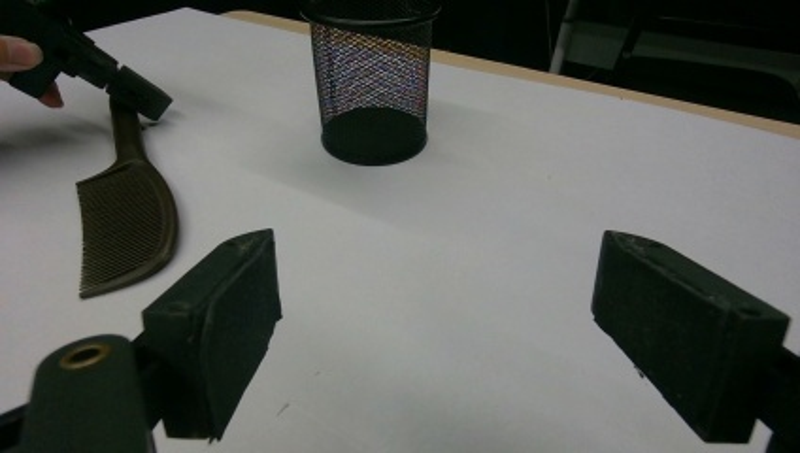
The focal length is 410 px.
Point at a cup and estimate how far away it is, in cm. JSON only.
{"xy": [370, 33], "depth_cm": 23.4}
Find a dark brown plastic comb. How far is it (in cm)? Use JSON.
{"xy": [129, 212], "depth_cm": 24.4}
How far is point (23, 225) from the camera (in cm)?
24.3
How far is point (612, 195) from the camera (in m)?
0.276
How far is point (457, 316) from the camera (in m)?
0.201
